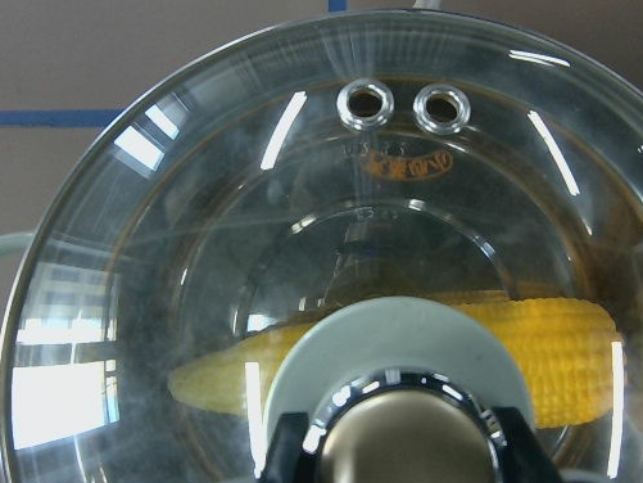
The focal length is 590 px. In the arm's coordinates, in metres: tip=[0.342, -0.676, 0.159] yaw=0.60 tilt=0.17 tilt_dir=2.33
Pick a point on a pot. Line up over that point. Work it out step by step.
Pot: pixel (415, 157)
Going straight down, the gripper lands at: (398, 443)
Gap right in the picture ≈ 0.012 m
Gap up in the picture ≈ 0.092 m
Picture right, in the arm's axes = (cos(yaw), sin(yaw)) = (cos(0.60), sin(0.60)) = (0.825, 0.565)
Picture up, in the arm's axes = (-sin(yaw), cos(yaw)) = (-0.565, 0.825)
Move = gap right × picture right + gap up × picture up = 0.012 × (0.825, 0.565) + 0.092 × (-0.565, 0.825) = (-0.042, 0.083) m
Target = tip + move = (0.342, -0.676) + (-0.042, 0.083) = (0.300, -0.593) m
Length of the move = √((-0.042)² + 0.083²) = 0.093 m
Lined up to begin with (within 0.02 m)? 0.093 ≥ 0.02, so no
